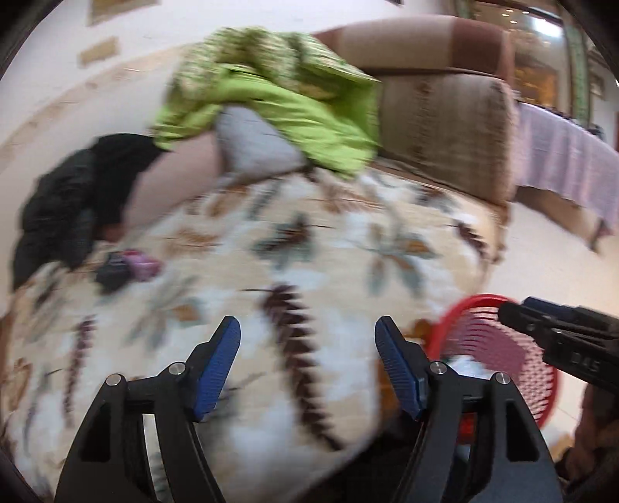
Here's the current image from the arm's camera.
Length of the straight line joining the surface at 457,260 and the sofa at 310,271? approx 9.6 inches
Of the two, the surface at 457,260 and the surface at 272,173, which one is farther back? The surface at 272,173 is further away.
Distance from camera: which is greater, the sofa at 310,271 or the surface at 351,119? The surface at 351,119 is the farther one.
Let me check the distance from the surface at 272,173 to the surface at 199,316. Straight line: 18.9 inches.
What is the true 3D distance from the surface at 380,156 to the surface at 203,226? My estimate is 22.9 inches.
Can you measure the surface at 375,121 to the surface at 351,119? ~3.4 inches
The surface at 199,316 is how far from the camera? It's about 12.0 inches away.
